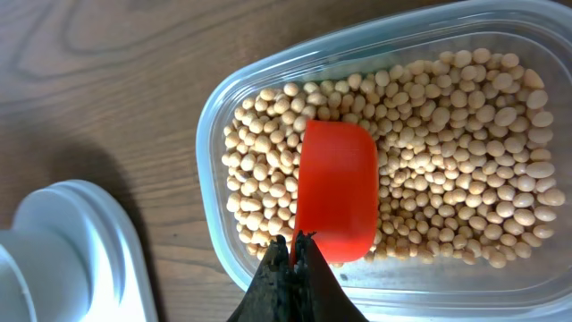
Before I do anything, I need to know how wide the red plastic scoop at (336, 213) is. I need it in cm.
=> 3cm
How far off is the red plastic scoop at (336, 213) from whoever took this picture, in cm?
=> 11cm
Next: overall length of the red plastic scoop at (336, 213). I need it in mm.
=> 56mm
